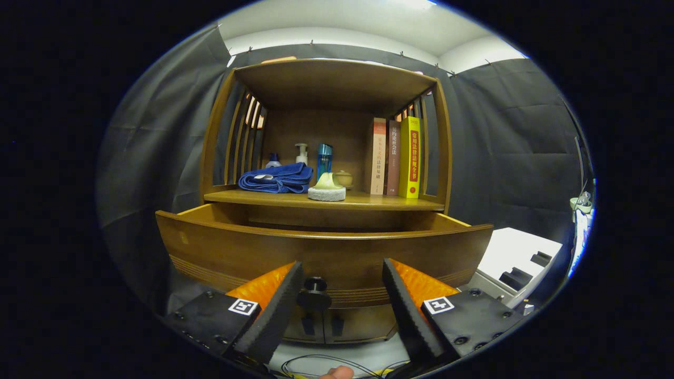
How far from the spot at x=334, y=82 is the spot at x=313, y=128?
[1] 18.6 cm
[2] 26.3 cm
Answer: 2
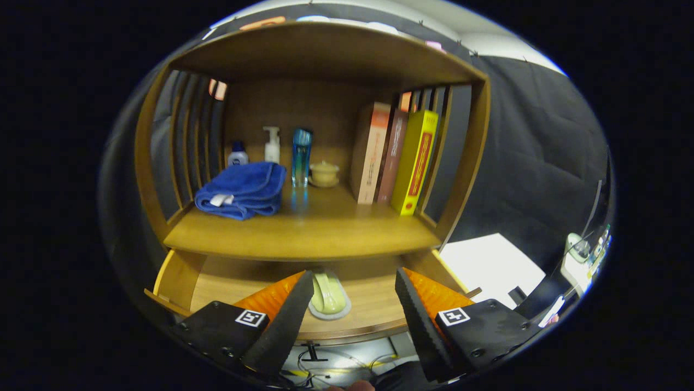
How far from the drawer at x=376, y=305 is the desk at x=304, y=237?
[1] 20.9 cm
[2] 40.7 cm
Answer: 1
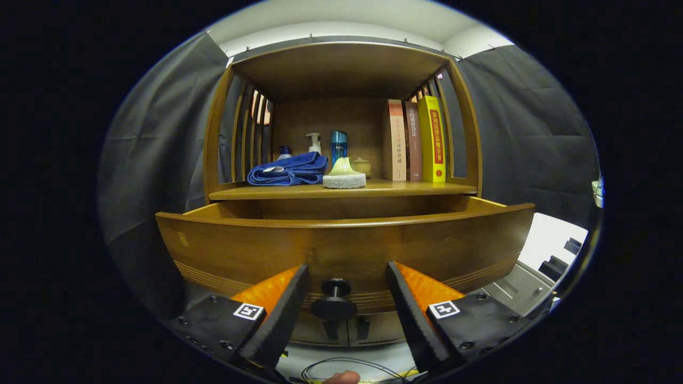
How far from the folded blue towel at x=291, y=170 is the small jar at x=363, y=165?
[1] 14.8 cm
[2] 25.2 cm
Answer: 2
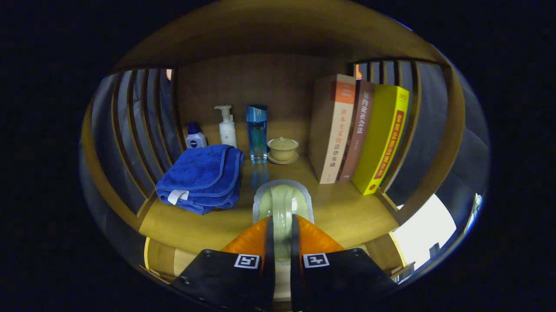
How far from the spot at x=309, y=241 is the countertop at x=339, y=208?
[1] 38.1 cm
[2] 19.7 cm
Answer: 2
